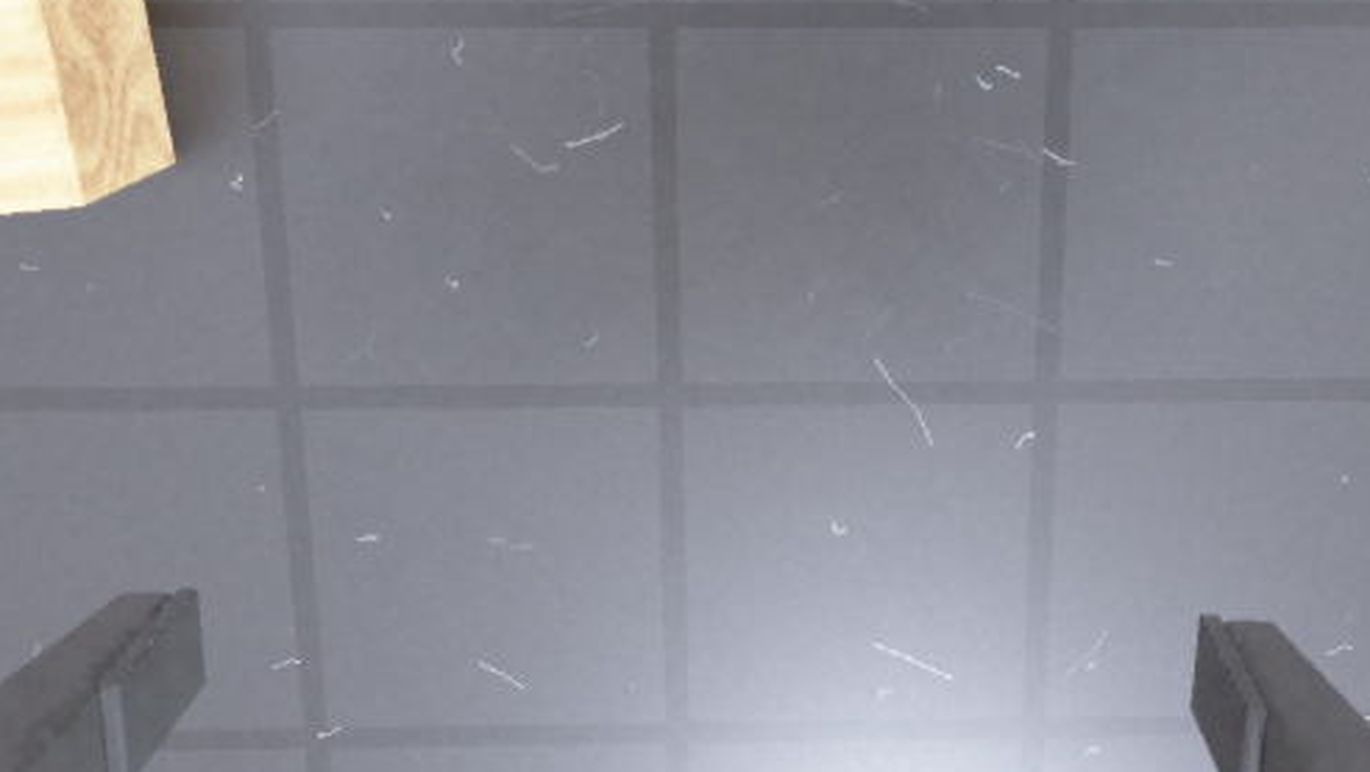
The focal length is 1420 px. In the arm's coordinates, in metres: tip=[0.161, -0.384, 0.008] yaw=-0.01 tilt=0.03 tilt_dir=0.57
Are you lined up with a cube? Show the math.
Cube: pixel (40, 85)
Going straight down, the gripper lands at: (723, 422)
Gap right in the image ~ -0.079 m
Gap up in the image ~ 0.051 m
Image right, in the arm's axes = (cos(yaw), sin(yaw)) = (cos(-0.01), sin(-0.01)) = (1.000, -0.010)
Image up, in the arm's axes = (-sin(yaw), cos(yaw)) = (0.010, 1.000)
Move = gap right * image right + gap up * image up = -0.079 * (1.000, -0.010) + 0.051 * (0.010, 1.000) = (-0.078, 0.052) m
Goal = tip + move = (0.161, -0.384) + (-0.078, 0.052) = (0.083, -0.332) m
Length of the move = sqrt((-0.078)**2 + 0.052**2) = 0.094 m
Lined up (within 0.02 m)? 0.094 >= 0.02, so no
